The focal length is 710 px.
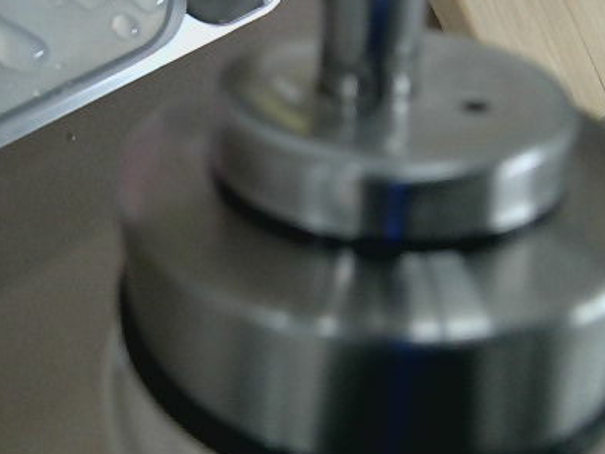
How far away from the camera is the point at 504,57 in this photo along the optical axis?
0.309 m

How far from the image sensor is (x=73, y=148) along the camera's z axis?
236 mm

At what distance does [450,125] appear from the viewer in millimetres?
228

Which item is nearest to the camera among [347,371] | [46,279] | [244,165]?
[347,371]

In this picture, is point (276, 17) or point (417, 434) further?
point (276, 17)

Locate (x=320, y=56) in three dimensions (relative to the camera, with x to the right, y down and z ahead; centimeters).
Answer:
(0.6, -5.2, 21.5)

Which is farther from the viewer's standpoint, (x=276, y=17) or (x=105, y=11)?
(x=276, y=17)

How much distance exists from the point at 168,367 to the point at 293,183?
6.7 cm

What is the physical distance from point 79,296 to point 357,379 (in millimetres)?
104

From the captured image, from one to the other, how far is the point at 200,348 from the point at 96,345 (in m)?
0.058

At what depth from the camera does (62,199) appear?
23.5 cm

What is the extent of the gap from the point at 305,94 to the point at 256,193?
0.035 m

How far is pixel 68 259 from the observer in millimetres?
236

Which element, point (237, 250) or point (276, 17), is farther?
point (276, 17)

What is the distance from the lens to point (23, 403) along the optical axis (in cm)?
22.9

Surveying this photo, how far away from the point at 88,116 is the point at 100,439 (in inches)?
4.35

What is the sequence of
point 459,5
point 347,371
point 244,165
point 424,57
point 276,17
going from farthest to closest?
point 459,5
point 276,17
point 424,57
point 244,165
point 347,371

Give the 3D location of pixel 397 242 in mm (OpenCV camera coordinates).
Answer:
(27, 4, 207)

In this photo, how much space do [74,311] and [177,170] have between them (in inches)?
2.32

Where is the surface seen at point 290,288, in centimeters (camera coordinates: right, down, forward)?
(-0.3, 1.6, 19.2)

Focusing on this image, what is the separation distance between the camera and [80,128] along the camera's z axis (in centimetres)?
23.7

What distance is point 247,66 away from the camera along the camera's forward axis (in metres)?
0.251

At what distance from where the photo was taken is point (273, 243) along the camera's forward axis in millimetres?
204
